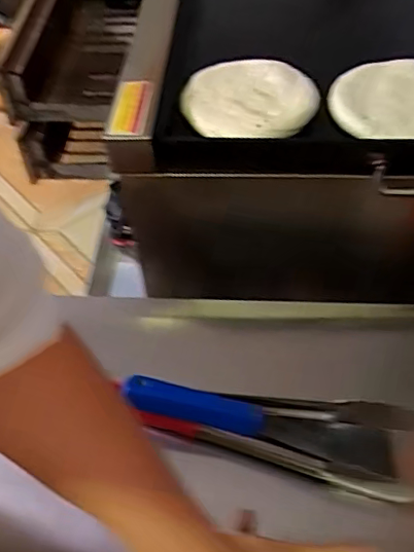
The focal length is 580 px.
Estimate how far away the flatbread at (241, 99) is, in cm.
58.3
